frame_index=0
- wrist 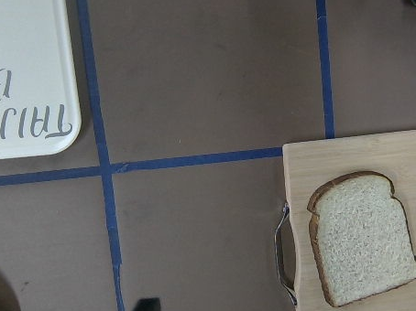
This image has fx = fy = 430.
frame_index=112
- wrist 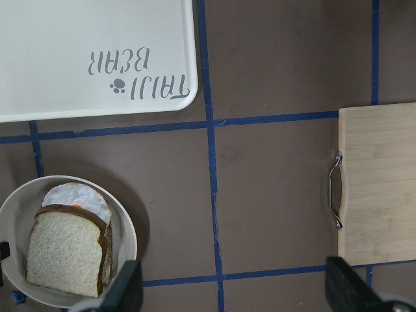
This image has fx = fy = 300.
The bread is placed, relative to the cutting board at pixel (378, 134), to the left in this shot.
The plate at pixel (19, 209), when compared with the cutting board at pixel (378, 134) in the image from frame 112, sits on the left.
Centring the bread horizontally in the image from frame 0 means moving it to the left.
